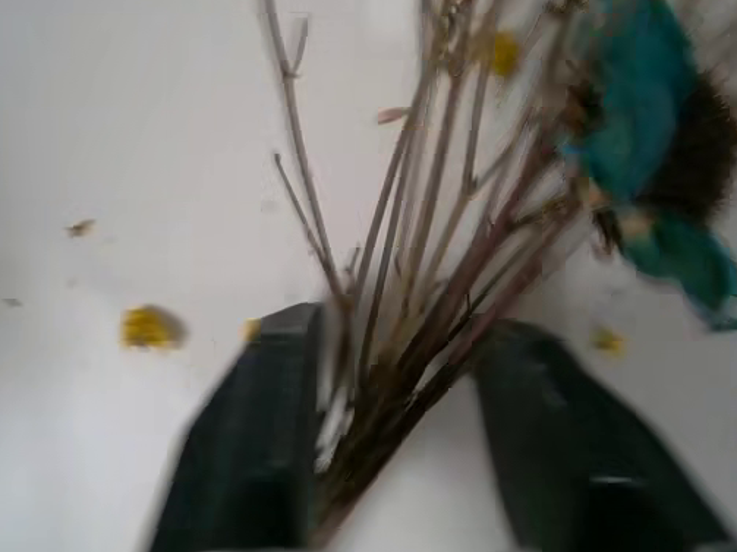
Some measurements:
From the lens, the surface at (591, 217) is about 106mm away.
The camera is separated from the surface at (117, 242) by 122mm.
Measured from the camera, the closer of the surface at (592, 100) and the surface at (356, 132) is the surface at (592, 100).
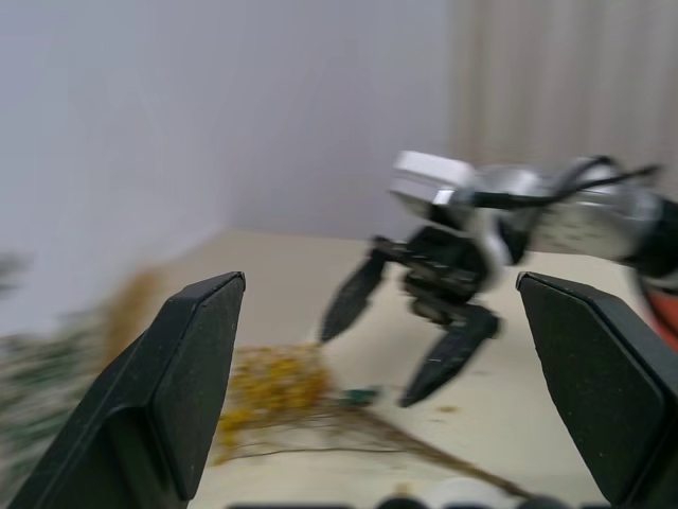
From the lens, the surface at (608, 244) is about 308mm away.
The camera is separated from the surface at (385, 457) by 365mm.
Measured from the camera, the closer of the surface at (440, 182) and the surface at (641, 345) is the surface at (641, 345).
